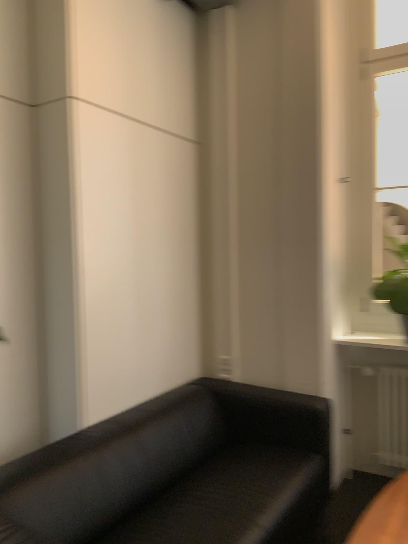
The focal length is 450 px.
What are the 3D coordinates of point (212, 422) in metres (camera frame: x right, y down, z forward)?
(0.04, 0.84, 2.51)

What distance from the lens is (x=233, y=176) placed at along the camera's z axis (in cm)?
281

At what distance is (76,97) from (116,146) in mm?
312

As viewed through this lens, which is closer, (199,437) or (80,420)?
(80,420)

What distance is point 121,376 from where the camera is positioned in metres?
2.31

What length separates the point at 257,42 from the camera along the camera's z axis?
272 centimetres

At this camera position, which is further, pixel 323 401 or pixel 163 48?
pixel 163 48

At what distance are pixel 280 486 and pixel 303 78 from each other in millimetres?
2120

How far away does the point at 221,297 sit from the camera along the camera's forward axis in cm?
286

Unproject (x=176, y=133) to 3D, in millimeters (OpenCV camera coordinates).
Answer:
(-171, -818, 2711)

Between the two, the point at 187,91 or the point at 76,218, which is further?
the point at 187,91

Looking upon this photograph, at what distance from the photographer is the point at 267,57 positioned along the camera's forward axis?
106 inches

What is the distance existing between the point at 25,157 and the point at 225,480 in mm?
1725

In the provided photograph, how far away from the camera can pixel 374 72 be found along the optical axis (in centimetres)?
288

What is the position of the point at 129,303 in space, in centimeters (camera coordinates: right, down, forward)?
(-39, 17, 236)

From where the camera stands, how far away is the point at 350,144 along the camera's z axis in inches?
116

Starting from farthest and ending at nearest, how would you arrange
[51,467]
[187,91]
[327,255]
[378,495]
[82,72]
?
[187,91] → [327,255] → [82,72] → [378,495] → [51,467]

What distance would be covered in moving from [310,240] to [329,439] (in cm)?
108

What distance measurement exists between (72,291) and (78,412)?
564 millimetres

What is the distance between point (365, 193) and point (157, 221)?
1.39 metres

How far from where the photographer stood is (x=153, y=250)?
2.53 meters

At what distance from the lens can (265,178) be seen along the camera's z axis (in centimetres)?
273

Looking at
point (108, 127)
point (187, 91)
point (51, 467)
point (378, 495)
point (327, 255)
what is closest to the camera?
point (51, 467)
